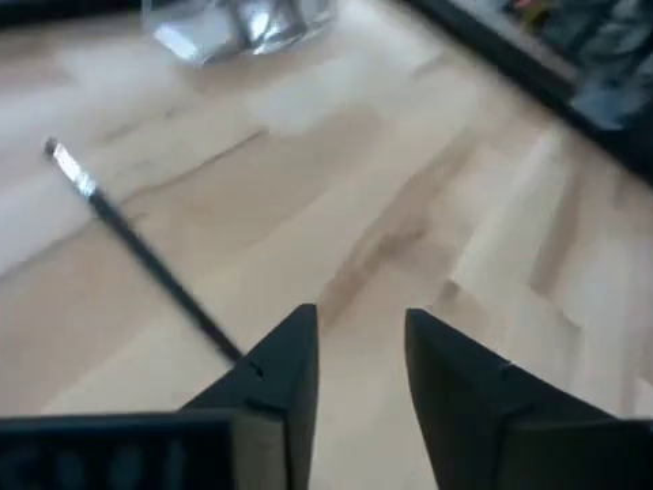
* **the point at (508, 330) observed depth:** 10in
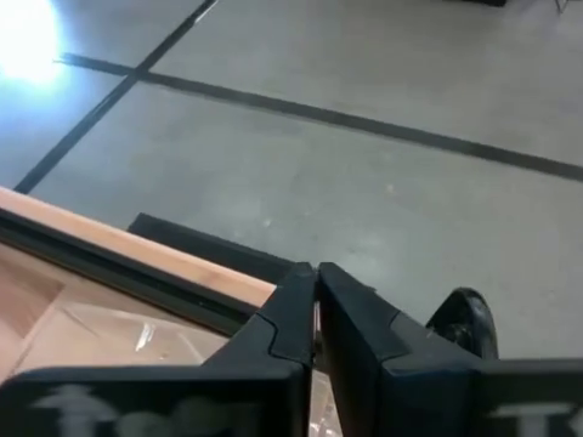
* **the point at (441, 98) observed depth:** 64in
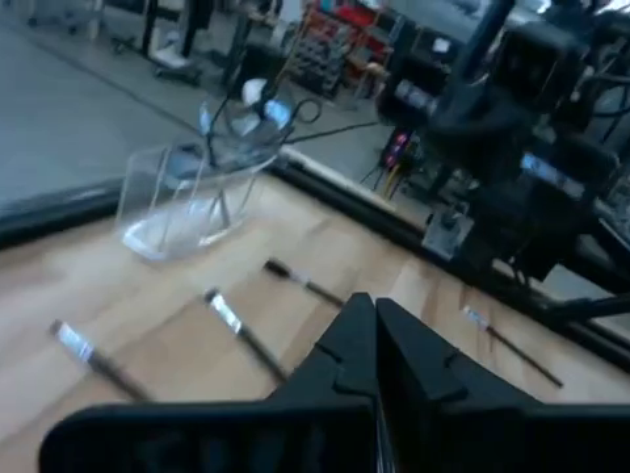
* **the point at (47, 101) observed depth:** 105in
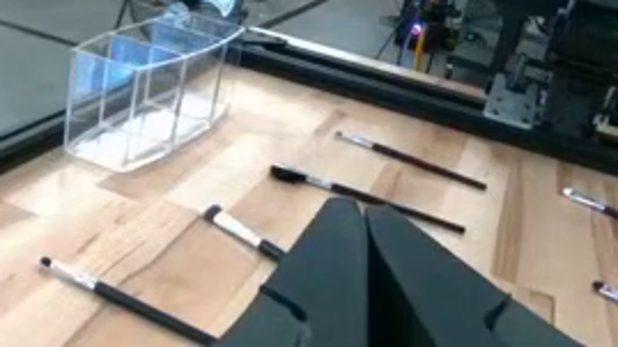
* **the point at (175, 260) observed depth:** 14in
